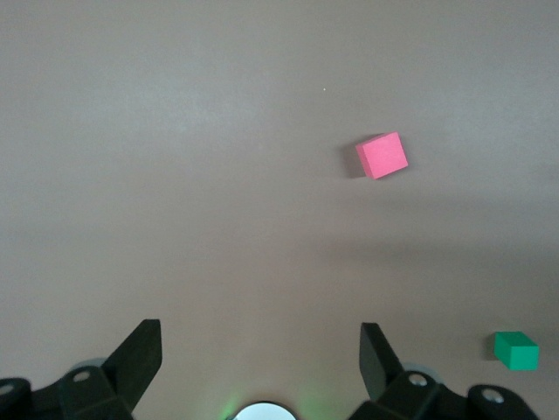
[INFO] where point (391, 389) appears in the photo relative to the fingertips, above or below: Below
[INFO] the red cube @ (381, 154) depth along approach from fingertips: 15.6 inches
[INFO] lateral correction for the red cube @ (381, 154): Right
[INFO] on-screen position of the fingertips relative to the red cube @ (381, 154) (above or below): Below
